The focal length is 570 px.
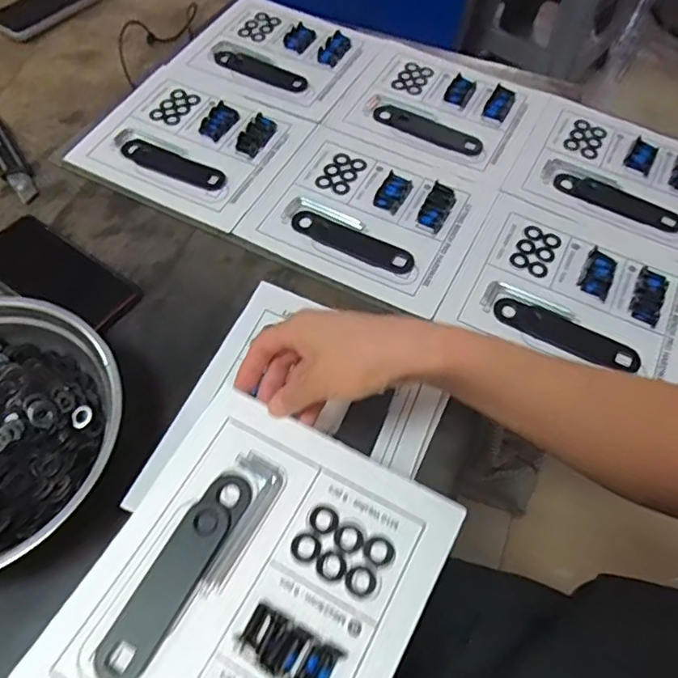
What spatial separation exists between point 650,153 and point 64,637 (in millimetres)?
730

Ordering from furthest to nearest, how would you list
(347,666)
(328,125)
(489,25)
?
(489,25), (328,125), (347,666)

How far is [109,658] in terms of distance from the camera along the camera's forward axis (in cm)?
32.7

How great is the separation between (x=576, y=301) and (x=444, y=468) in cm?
22.1

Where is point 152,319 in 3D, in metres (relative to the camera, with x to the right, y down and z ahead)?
(-0.177, -0.018, 0.538)

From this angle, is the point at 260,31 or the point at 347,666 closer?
the point at 347,666

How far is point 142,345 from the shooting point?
520 mm

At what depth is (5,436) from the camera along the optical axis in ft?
1.519

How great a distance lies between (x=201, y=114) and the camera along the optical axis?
0.670 m

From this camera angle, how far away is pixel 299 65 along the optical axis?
2.380ft

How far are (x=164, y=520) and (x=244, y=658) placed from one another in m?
0.098

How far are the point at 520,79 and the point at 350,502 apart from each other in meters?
0.606

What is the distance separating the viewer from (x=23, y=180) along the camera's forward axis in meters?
0.623

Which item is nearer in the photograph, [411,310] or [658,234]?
[411,310]

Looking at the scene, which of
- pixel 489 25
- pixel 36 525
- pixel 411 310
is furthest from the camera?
pixel 489 25

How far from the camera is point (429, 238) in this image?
1.938ft

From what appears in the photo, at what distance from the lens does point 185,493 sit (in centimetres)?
37.7

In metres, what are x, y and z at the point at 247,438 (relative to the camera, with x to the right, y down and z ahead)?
(-0.064, 0.069, 0.398)

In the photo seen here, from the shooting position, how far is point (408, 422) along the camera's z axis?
0.465 meters

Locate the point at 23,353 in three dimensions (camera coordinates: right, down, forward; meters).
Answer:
(-0.272, 0.012, 0.489)

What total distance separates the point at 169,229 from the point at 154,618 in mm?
387

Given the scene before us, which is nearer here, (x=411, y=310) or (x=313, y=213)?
(x=411, y=310)

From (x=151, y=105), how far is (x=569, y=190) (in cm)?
49.8
